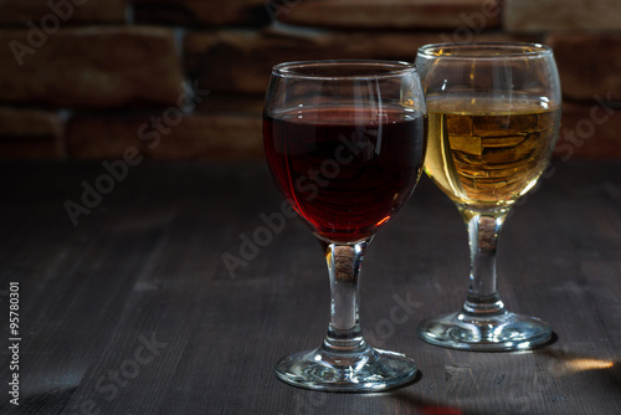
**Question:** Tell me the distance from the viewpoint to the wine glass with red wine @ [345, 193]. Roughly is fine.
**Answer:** 0.64 metres

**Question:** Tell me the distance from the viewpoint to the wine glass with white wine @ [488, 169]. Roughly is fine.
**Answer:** 0.70 metres

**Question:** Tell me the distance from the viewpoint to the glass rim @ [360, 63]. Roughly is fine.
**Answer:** 0.66 metres

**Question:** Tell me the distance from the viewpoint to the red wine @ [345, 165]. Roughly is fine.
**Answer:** 0.64 metres

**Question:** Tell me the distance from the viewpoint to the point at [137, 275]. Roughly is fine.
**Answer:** 0.82 metres

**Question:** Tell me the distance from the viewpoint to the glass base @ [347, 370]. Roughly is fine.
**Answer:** 0.66 metres

